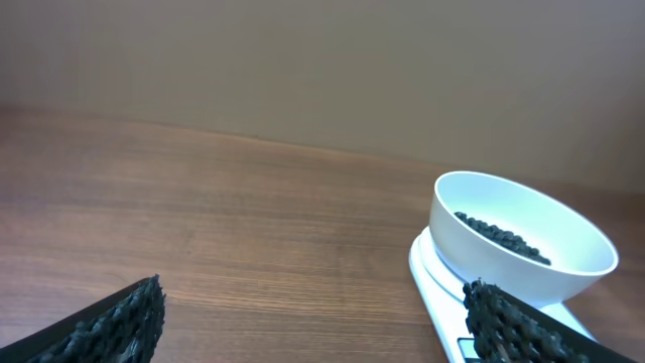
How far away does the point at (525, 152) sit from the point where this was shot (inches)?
26.6in
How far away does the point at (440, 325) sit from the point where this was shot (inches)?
11.4in
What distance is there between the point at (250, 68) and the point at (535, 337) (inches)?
22.0in
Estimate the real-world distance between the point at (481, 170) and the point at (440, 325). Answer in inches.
19.1in
